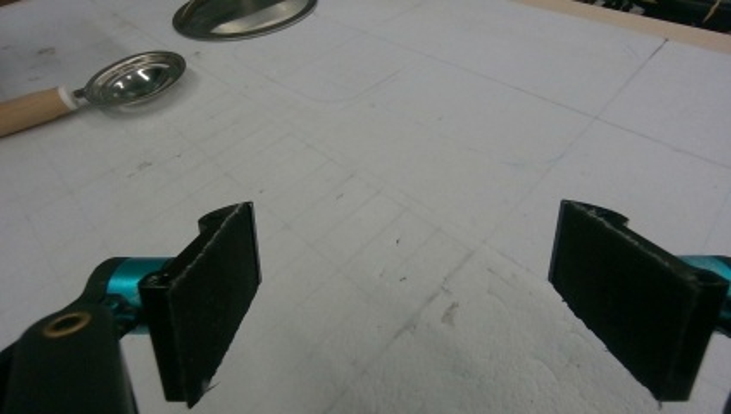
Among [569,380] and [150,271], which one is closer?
[150,271]

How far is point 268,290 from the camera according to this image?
0.165m

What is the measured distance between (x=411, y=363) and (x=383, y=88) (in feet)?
0.622

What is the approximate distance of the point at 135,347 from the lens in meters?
0.145

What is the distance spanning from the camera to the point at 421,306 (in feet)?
0.515

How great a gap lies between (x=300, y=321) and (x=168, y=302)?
9.7 cm

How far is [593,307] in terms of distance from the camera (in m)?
0.085

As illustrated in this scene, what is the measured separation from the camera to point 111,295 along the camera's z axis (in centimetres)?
7.0

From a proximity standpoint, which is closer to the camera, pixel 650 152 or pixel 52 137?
pixel 650 152

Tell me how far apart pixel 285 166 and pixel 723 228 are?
0.221 metres

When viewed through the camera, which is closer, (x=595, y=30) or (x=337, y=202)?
(x=337, y=202)

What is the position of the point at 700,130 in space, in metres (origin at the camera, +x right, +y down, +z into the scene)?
(0.198, -0.045, 0.219)

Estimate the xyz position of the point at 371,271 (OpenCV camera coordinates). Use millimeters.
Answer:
(3, 29, 169)

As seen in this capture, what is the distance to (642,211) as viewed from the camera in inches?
7.21

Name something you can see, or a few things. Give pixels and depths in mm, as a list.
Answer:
- round shiny bowl (137, 78): 289 mm

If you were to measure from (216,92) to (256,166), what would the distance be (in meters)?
0.098

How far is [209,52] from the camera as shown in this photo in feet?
1.065

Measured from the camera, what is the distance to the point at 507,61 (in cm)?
28.1
